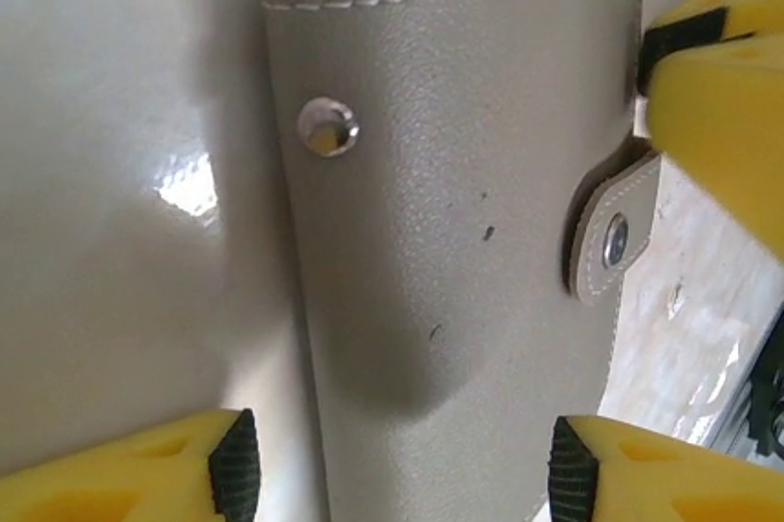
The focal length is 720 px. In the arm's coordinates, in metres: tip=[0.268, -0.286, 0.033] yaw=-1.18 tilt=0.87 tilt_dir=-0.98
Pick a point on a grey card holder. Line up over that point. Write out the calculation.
Grey card holder: at (473, 184)
Spot straight below the gripper: (376, 432)
Error right in the image ~ 0.013 m
Error up in the image ~ 0.034 m
Image right, in the arm's axes = (cos(yaw), sin(yaw)) = (cos(-1.18), sin(-1.18)) = (0.381, -0.925)
Image up, in the arm's axes = (-sin(yaw), cos(yaw)) = (0.925, 0.381)
Move = error right * image right + error up * image up = 0.013 * (0.381, -0.925) + 0.034 * (0.925, 0.381) = (0.036, 0.001) m
Goal = tip + move = (0.268, -0.286) + (0.036, 0.001) = (0.304, -0.285) m
Length of the move = sqrt(0.036**2 + 0.001**2) = 0.036 m
Lined up already (within 0.02 m)? 0.036 >= 0.02, so no
